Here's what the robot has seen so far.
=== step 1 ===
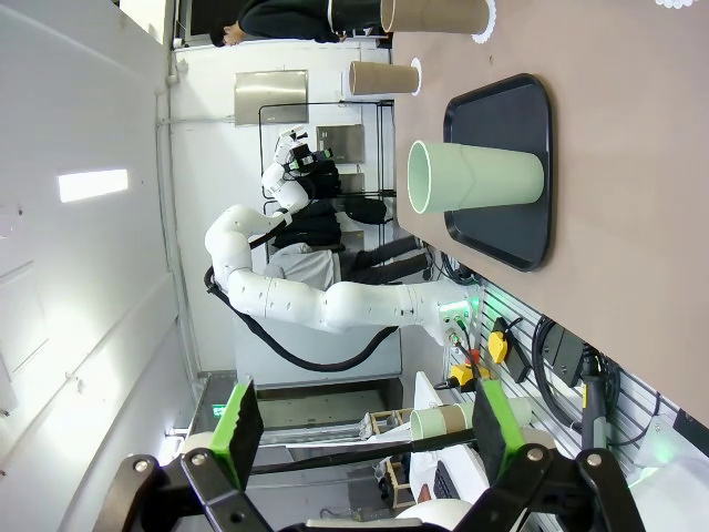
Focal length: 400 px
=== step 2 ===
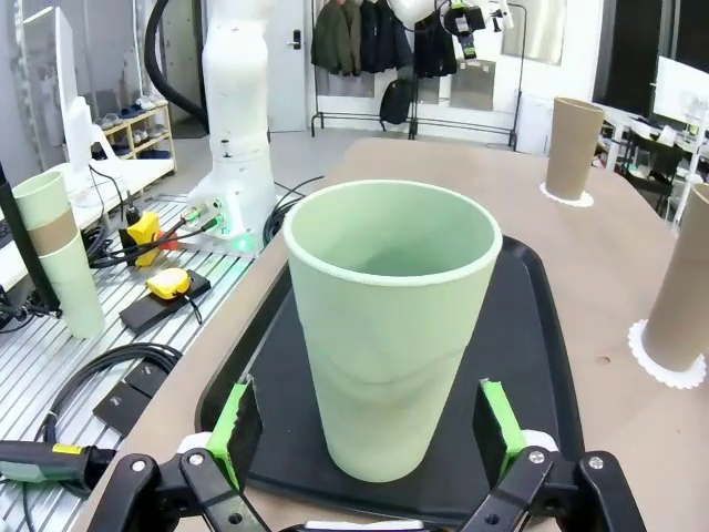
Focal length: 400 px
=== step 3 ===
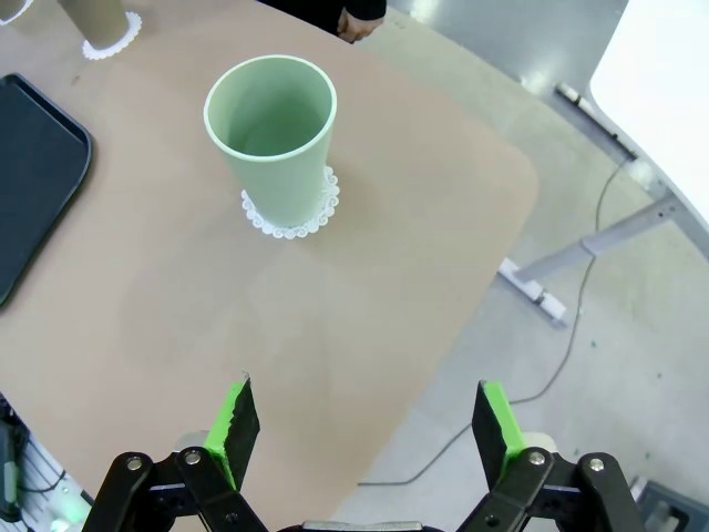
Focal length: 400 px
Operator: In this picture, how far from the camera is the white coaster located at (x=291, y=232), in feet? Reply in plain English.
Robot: In this image, the depth of the white coaster located at (x=291, y=232) is roughly 1.3 feet.
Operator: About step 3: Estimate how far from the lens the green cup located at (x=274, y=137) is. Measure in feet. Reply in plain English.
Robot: The distance between the lens and the green cup located at (x=274, y=137) is 1.2 feet.
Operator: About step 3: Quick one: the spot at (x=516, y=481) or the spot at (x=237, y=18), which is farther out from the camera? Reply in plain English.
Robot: Out of the spot at (x=237, y=18) and the spot at (x=516, y=481), the one further from the camera is the spot at (x=237, y=18).
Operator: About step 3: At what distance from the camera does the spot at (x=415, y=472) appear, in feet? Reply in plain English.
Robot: Relative to the camera, the spot at (x=415, y=472) sits at a depth of 3.9 feet.
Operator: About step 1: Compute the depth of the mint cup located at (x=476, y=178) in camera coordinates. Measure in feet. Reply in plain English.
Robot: The camera's distance to the mint cup located at (x=476, y=178) comes out to 1.4 feet.
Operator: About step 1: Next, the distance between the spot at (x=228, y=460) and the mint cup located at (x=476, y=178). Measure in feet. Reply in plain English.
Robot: The 3D distance between the spot at (x=228, y=460) and the mint cup located at (x=476, y=178) comes to 1.3 feet.
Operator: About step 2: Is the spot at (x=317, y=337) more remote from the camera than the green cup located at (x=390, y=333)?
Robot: Yes.
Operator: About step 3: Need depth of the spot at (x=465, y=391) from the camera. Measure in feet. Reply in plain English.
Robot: The spot at (x=465, y=391) sits 4.1 feet from the camera.
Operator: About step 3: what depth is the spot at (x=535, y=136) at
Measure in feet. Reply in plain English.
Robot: As far as I can tell, the spot at (x=535, y=136) is 4.9 feet from the camera.
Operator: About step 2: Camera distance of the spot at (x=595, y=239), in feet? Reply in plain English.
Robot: Seen from the camera, the spot at (x=595, y=239) lies at a depth of 1.6 feet.
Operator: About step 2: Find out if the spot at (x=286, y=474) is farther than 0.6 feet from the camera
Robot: Yes.
